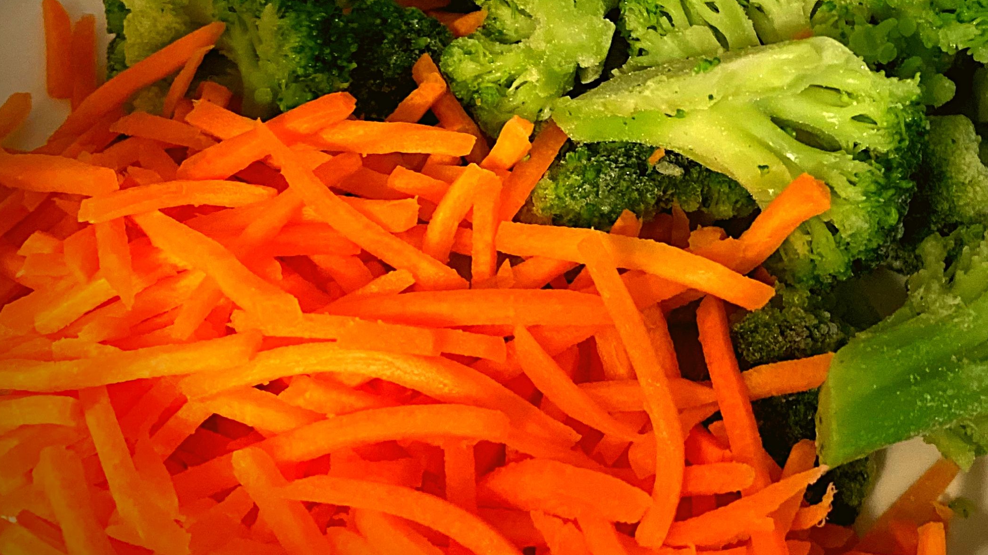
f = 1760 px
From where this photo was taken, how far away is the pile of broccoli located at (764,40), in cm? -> 32.0 centimetres.
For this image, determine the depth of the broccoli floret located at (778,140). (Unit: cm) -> 30.9 centimetres.
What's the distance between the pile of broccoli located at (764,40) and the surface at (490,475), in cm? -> 9.2 centimetres.
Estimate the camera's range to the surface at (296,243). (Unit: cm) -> 29.9 centimetres.
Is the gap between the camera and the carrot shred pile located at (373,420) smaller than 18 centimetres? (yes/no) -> No.
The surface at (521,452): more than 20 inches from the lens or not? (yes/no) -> No.
